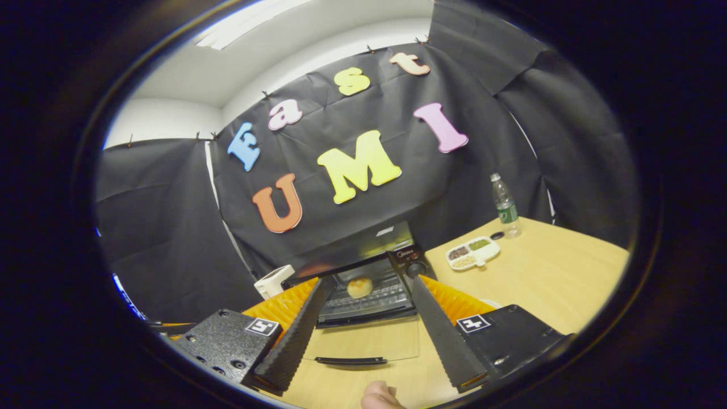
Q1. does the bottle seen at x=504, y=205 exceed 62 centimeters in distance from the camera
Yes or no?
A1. no

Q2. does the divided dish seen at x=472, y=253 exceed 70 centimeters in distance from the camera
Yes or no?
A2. no

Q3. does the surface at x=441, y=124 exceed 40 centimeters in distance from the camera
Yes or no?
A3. yes

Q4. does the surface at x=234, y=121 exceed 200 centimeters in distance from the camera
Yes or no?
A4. no

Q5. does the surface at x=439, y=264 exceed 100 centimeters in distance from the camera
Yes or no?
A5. no

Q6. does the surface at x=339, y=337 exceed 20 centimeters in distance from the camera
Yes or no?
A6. yes

